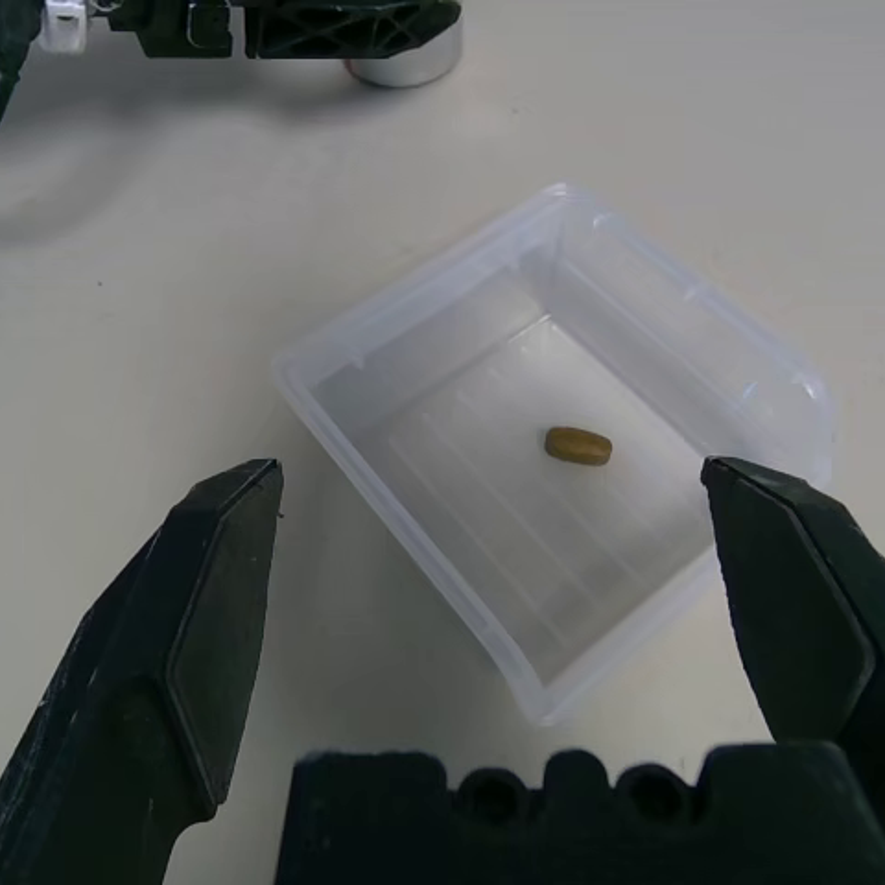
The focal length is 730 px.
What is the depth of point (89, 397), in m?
0.24
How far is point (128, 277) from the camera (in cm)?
27.2
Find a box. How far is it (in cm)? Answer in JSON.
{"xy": [412, 351], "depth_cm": 23.6}
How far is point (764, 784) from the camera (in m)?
0.06
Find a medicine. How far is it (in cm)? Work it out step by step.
Location: (578, 445)
Edge pixels: (544, 440), (611, 451)
Size in pixels = √((611 − 544)² + (451 − 440)²) = 68 px
Real size ≈ 1.9 cm
Distance from the camera = focal length × real size ÷ size in pixels = 730 × 1.9 ÷ 68 = 20.4 cm
